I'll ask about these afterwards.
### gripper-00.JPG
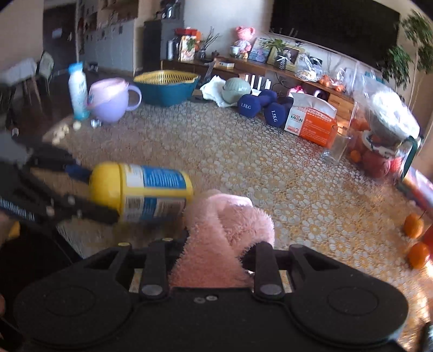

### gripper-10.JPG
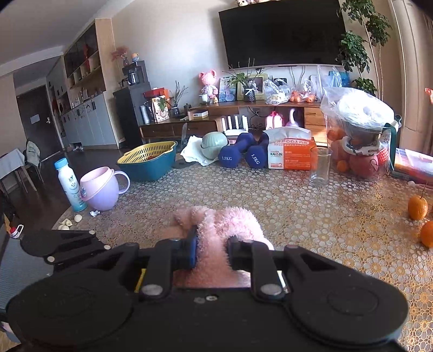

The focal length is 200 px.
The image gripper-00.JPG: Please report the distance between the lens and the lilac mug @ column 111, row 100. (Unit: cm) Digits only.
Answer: 37.6
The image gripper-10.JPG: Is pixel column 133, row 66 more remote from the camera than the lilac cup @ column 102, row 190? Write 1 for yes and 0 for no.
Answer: 1
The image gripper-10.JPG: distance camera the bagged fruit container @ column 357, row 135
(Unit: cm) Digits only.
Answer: 37.1
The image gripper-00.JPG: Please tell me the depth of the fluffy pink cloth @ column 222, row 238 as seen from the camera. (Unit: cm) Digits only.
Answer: 9.7
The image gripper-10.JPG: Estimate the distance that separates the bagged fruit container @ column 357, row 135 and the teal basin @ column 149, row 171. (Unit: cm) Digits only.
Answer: 54.2
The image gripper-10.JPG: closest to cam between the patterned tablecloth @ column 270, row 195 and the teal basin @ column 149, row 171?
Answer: patterned tablecloth
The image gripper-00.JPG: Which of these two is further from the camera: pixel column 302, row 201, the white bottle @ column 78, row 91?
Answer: white bottle @ column 78, row 91
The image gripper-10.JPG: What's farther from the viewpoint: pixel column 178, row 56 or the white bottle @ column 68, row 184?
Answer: pixel column 178, row 56
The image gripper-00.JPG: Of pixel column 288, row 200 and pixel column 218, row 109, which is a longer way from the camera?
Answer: pixel column 218, row 109
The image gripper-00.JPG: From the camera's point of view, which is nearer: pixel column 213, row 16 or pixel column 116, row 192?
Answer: pixel column 116, row 192
